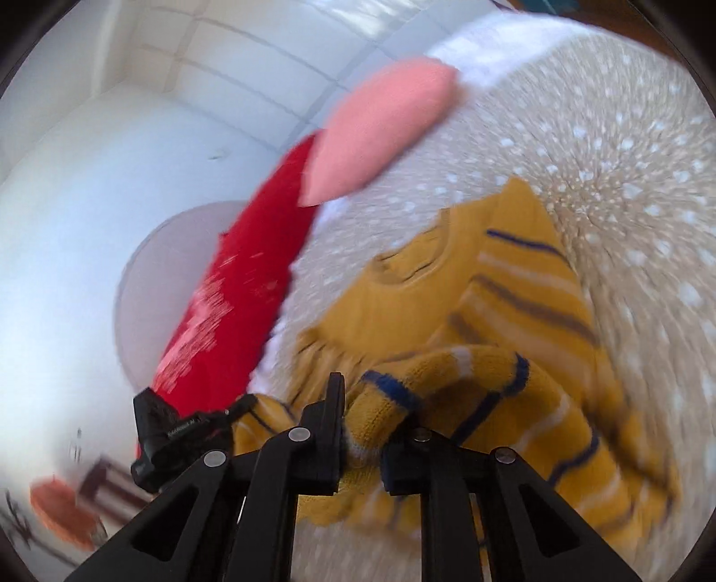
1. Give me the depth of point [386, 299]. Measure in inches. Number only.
12.3
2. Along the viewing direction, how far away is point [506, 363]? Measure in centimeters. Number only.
8.8
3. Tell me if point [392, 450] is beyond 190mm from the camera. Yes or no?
No
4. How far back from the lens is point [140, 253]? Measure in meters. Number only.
1.212
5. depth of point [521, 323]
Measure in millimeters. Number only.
147
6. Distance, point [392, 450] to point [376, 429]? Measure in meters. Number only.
0.008
